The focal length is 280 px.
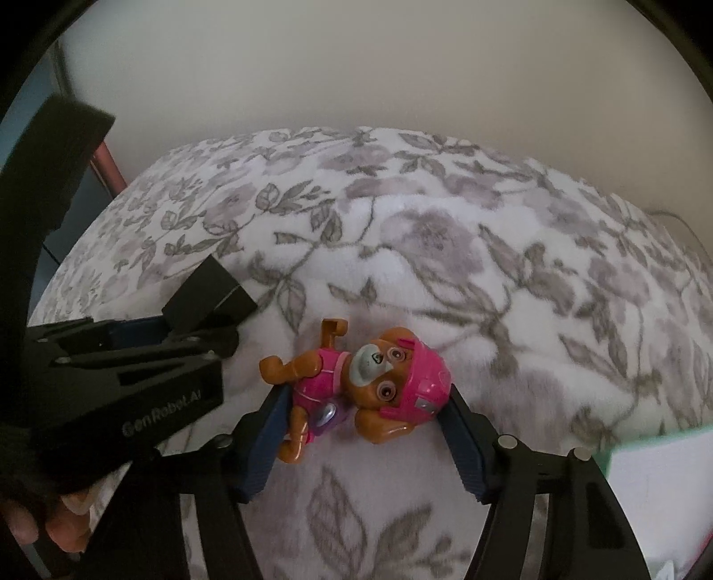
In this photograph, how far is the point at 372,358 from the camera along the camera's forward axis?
98mm

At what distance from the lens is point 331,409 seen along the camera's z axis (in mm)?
102

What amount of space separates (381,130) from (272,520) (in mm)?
382

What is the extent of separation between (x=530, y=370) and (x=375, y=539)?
0.105 metres

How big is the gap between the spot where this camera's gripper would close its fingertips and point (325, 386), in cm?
3.1

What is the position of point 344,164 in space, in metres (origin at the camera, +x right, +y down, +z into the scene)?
(-0.018, -0.151, 0.247)

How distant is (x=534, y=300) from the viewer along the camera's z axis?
5.52 inches

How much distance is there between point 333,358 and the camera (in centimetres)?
10.8

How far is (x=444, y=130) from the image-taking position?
27.6cm

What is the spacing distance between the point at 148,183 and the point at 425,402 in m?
0.607

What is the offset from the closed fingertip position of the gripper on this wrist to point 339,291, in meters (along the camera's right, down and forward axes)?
(-0.014, -0.050, 0.028)

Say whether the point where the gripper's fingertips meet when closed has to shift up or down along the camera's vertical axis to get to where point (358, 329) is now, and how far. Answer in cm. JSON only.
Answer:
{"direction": "up", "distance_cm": 2.9}

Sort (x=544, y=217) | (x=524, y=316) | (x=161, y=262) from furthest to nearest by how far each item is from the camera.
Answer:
(x=161, y=262)
(x=544, y=217)
(x=524, y=316)

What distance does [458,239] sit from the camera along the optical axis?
0.170 metres

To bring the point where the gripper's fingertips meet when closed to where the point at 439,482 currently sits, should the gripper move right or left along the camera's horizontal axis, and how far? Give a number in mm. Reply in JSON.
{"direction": "right", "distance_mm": 33}

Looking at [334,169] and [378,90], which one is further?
[378,90]

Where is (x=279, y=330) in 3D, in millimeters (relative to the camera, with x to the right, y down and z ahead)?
(-48, 9, 153)

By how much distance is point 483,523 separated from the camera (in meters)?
0.087

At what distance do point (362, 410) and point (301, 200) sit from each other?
189 mm

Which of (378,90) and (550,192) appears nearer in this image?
(550,192)

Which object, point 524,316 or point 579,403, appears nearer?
point 579,403

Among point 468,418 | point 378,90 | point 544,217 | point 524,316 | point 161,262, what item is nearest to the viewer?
point 468,418

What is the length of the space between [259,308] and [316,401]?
0.084 meters

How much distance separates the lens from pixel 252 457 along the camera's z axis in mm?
68

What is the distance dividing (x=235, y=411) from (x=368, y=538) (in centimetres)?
9.4

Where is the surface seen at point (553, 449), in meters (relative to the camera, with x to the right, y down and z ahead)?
(0.093, 0.066, 0.097)

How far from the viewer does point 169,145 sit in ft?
1.685
